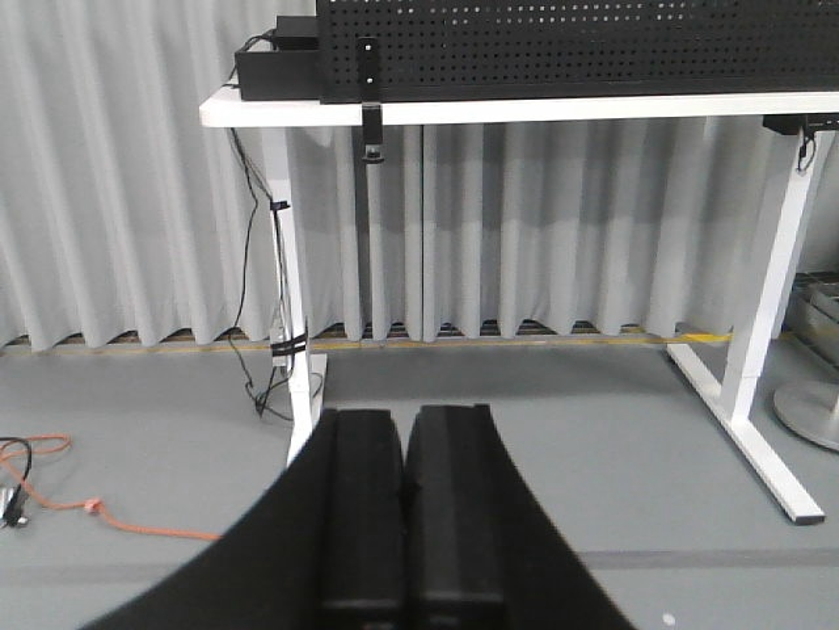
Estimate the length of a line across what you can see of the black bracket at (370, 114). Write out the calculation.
True span ≈ 18.1 cm
Edge pixels: (367, 37), (373, 162)
Apparent span = √((373 − 367)² + (162 − 37)²) = 125 px
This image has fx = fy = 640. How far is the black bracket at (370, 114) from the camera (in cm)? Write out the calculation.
Distance = focal length × true span ÷ apparent span = 640 × 18.1 ÷ 125 = 92.7 cm
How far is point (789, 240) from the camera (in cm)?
135.5
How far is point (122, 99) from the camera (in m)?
1.661
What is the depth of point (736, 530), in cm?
128.8
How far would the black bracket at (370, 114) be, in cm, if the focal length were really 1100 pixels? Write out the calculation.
Distance = focal length × true span ÷ apparent span = 1100 × 18.1 ÷ 125 = 159.3 cm
